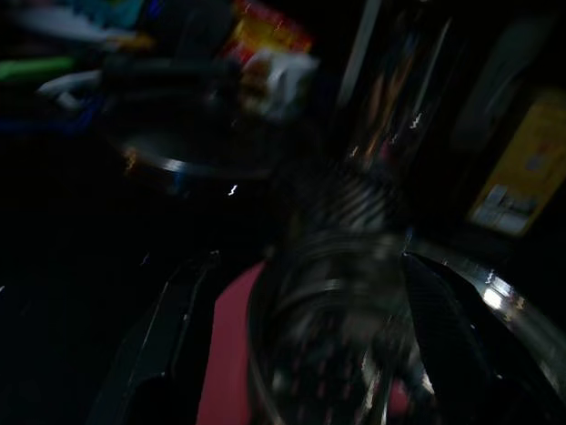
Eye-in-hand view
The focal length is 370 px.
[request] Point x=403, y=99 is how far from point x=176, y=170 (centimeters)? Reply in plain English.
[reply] Roughly 21.1 cm.
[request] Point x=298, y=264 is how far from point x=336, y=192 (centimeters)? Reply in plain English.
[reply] Roughly 14.7 cm.
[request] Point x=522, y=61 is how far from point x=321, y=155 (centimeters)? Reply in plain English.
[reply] Roughly 18.6 cm.
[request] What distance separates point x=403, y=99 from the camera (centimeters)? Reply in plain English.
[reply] 31.1 cm from the camera.
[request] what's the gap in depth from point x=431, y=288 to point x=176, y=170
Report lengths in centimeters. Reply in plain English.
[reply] About 24.8 cm further away.
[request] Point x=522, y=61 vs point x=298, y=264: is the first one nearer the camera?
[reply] Nope
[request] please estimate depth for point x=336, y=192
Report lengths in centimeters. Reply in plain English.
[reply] Close to 33.5 cm.
